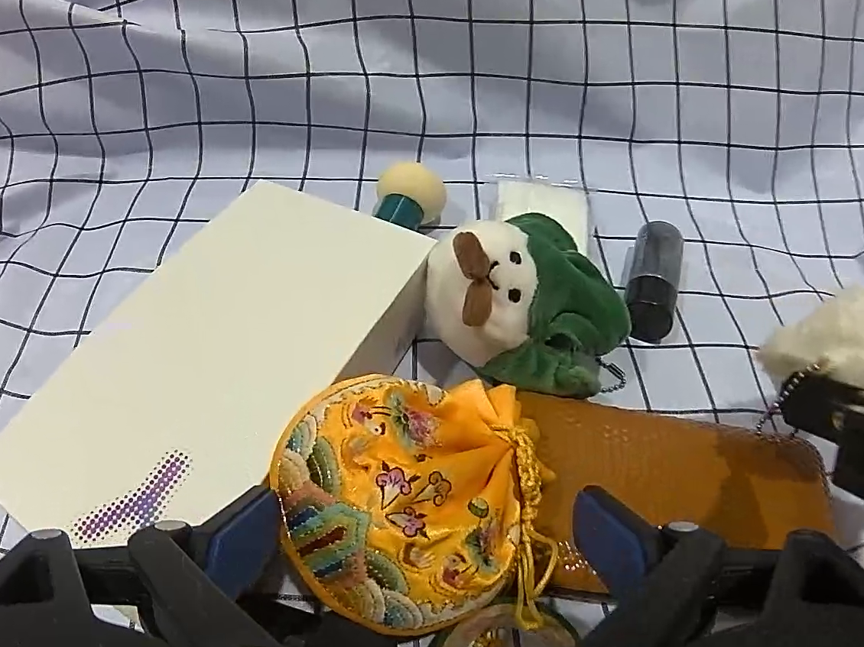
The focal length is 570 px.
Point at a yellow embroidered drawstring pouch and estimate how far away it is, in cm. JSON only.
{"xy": [407, 503], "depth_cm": 14.9}
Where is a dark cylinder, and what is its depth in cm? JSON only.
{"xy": [655, 282], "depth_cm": 26.6}
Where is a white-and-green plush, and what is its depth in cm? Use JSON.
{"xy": [521, 297], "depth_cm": 20.8}
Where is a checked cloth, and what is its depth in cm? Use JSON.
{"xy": [349, 56], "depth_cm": 29.9}
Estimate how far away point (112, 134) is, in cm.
30.2
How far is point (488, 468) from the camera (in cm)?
16.7
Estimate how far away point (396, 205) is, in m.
0.289
